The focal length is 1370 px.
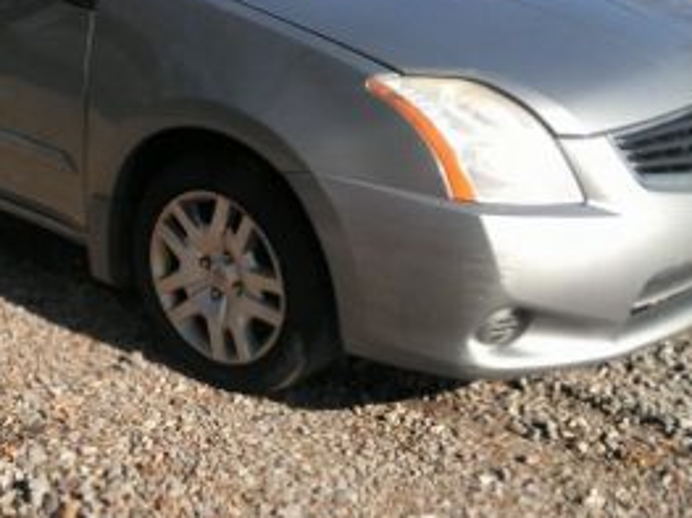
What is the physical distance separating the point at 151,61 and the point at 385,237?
862 mm

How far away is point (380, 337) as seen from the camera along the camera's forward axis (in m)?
3.43

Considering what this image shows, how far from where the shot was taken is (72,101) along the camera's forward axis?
3884 millimetres

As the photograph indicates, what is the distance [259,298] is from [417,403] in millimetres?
545

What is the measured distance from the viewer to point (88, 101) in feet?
12.6

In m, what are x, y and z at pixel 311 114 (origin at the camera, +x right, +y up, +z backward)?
(-0.09, 0.36, -3.38)

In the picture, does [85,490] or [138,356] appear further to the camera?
[138,356]

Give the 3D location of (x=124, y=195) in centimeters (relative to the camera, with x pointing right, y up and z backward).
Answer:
(-63, 18, -385)

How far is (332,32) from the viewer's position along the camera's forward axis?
11.5 feet

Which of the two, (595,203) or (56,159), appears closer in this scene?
(595,203)

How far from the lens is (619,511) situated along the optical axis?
3371mm

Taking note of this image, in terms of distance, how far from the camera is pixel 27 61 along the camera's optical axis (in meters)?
3.98

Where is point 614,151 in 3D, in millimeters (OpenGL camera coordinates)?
(642, 262, -3395)

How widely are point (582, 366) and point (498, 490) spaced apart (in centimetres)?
37

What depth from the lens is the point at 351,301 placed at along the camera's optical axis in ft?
11.2

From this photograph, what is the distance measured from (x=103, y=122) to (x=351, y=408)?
41.5 inches

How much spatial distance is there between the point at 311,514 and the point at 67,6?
1633 millimetres

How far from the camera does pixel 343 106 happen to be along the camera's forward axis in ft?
11.0

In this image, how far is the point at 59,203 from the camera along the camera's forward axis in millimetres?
4048

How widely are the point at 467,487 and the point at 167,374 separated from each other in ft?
3.13
